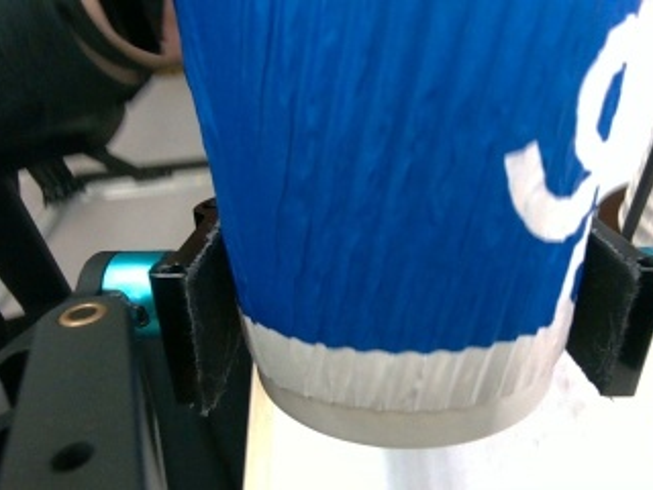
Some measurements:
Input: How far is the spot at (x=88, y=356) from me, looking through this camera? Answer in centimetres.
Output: Roughly 6.4 centimetres from the viewpoint.
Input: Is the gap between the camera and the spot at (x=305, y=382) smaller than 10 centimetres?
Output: yep
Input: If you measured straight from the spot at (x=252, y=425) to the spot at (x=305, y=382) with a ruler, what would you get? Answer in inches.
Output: It comes to 6.1 inches.
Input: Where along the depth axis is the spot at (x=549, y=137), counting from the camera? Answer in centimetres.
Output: It's roughly 5.5 centimetres from the lens.
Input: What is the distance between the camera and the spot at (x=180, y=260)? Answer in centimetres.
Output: Estimated at 8.3 centimetres.
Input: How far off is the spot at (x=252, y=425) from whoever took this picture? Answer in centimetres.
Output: Roughly 21.8 centimetres.
